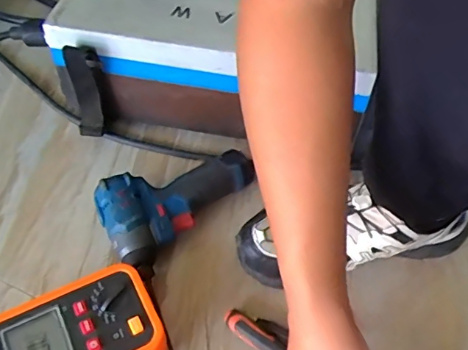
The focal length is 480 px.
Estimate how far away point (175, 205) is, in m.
0.552
